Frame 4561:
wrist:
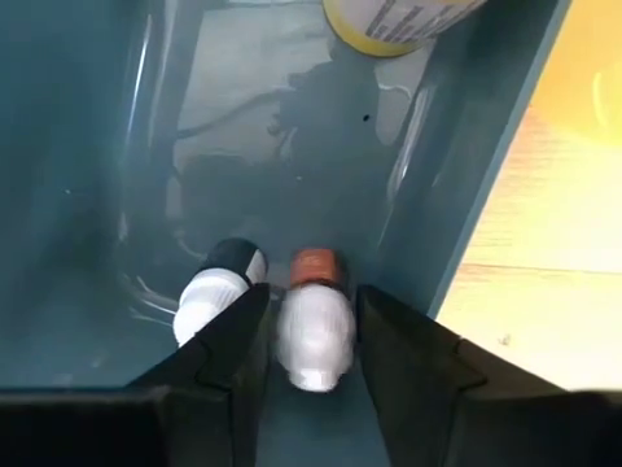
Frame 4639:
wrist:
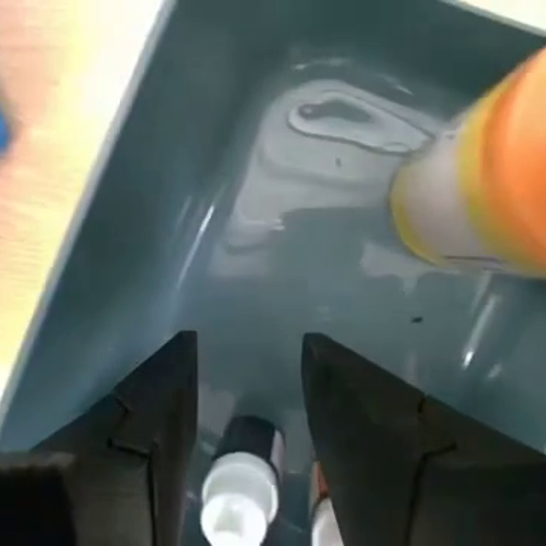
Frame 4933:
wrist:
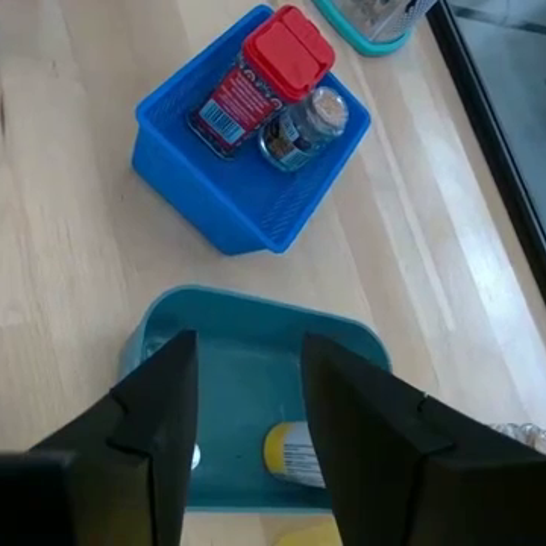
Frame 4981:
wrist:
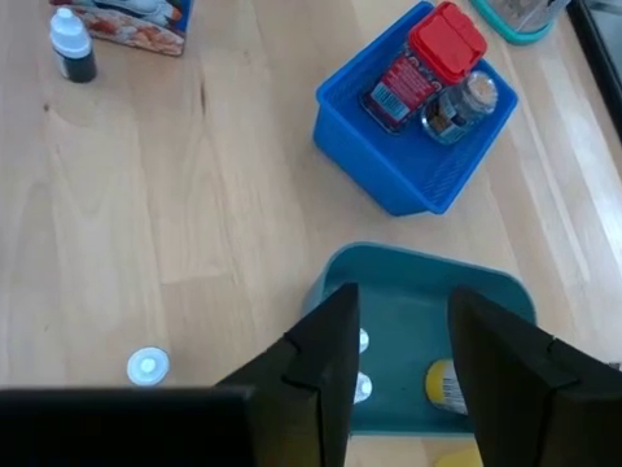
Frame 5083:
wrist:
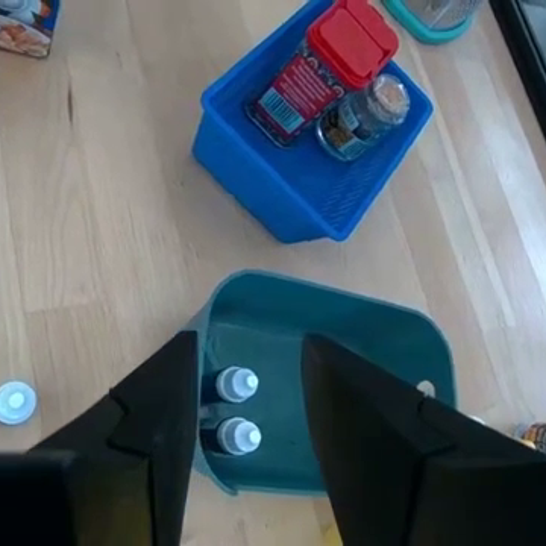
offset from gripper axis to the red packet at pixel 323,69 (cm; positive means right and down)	+5.6, -6.6
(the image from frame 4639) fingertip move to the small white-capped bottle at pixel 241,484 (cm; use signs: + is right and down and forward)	-0.3, +2.7, -1.0
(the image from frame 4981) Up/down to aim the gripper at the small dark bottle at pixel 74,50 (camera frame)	up
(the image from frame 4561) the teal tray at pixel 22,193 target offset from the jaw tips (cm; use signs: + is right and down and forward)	-7.0, -3.0, -0.2
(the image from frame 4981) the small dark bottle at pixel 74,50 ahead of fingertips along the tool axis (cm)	15.5
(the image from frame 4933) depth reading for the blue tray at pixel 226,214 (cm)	27.8
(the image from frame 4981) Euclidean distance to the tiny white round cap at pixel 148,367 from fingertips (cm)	14.4
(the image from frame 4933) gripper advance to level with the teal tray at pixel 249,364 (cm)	17.4
